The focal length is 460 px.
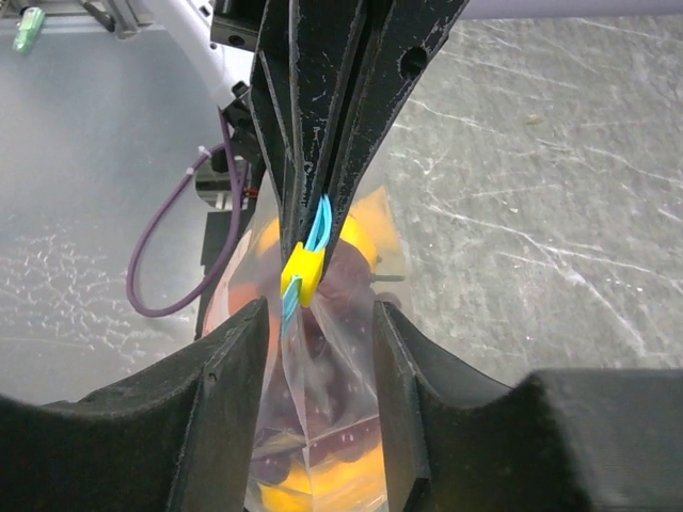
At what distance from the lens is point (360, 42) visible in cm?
13.0

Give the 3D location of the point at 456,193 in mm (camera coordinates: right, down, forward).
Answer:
(128, -70, 519)

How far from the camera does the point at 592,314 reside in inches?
17.77

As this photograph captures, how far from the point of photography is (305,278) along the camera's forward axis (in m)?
0.15

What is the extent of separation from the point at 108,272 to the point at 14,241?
0.13 m

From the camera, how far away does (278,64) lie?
160 mm

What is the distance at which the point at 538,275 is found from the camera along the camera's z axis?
1.546 feet

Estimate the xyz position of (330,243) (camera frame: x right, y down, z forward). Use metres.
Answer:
(-0.004, -0.004, 0.156)

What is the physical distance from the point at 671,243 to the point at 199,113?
56.2 cm

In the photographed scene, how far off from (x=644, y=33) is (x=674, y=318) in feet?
1.33

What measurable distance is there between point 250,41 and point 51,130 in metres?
0.54

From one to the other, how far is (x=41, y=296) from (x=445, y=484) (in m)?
0.54

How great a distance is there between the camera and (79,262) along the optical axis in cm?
50.1

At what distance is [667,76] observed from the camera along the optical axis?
1.900 ft

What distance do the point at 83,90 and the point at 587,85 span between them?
659 mm

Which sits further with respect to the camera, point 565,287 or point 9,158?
point 9,158

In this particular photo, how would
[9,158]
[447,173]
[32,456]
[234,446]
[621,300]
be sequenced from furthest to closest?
[9,158], [447,173], [621,300], [234,446], [32,456]

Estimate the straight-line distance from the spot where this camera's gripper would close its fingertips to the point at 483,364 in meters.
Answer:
0.33

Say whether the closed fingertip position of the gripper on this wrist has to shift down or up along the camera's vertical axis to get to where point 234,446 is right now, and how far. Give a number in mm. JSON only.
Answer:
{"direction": "down", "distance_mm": 23}

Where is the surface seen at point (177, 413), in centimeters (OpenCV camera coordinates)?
(-2.4, 2.3, 6.8)

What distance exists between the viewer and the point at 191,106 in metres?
0.59

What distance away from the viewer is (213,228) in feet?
1.67

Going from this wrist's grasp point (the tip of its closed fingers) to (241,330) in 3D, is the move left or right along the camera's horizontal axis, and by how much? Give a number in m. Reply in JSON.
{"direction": "left", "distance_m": 0.018}

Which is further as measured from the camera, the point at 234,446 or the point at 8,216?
the point at 8,216

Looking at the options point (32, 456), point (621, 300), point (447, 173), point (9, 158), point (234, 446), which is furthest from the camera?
point (9, 158)

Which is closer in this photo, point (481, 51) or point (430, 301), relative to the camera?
point (430, 301)

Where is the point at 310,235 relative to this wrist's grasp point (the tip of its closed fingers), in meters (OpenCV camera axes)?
(-0.004, -0.025, 0.002)
